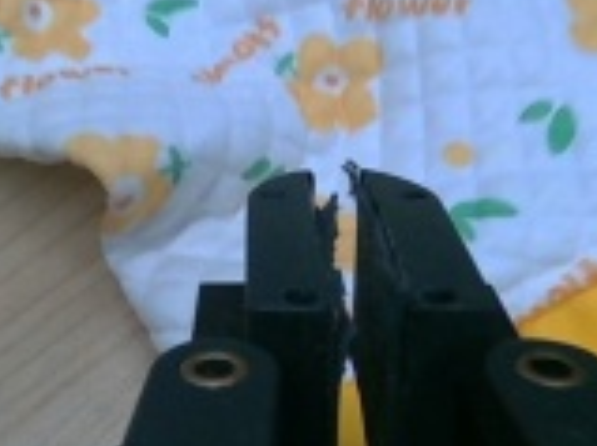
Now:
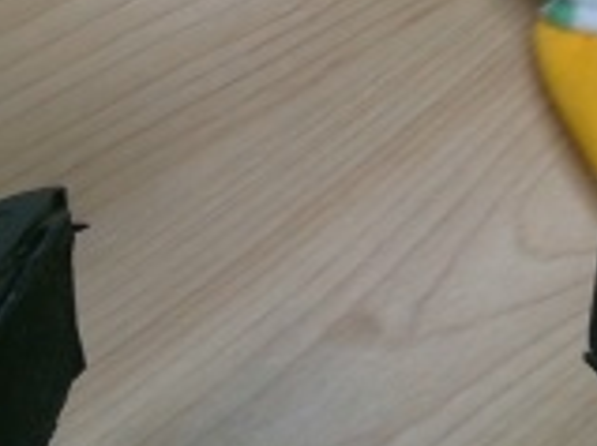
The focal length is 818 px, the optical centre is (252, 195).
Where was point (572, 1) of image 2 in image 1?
hidden
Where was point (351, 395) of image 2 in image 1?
out of view
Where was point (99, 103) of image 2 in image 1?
out of view
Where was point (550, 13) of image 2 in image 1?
hidden
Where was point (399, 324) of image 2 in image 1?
out of view
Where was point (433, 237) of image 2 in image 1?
out of view
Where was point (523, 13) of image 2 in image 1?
hidden
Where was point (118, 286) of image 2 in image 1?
out of view
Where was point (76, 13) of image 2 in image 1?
out of view
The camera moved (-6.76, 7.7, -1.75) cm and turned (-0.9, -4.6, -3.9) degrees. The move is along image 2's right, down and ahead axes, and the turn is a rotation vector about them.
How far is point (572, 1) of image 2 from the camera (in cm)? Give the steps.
Same point in image 1: hidden, so can't triangulate
Depth ≈ 17.9 cm
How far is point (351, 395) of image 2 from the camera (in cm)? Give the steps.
Same point in image 1: out of view, so can't triangulate
Depth ≈ 14.0 cm
